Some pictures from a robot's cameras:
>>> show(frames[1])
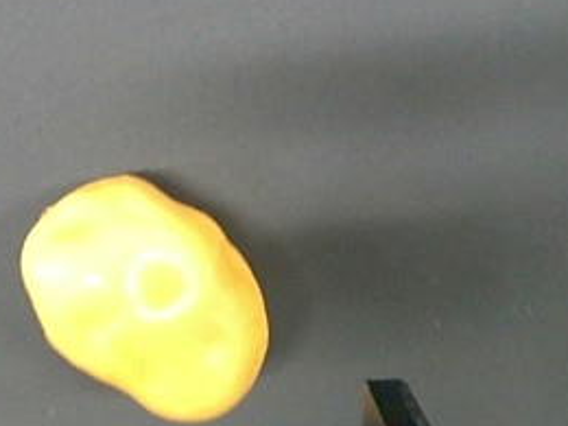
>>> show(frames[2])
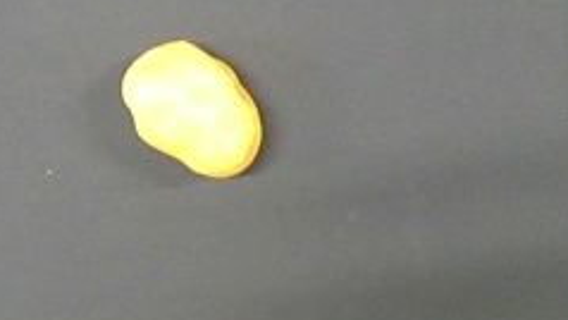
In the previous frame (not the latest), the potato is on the left.
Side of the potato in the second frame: left.
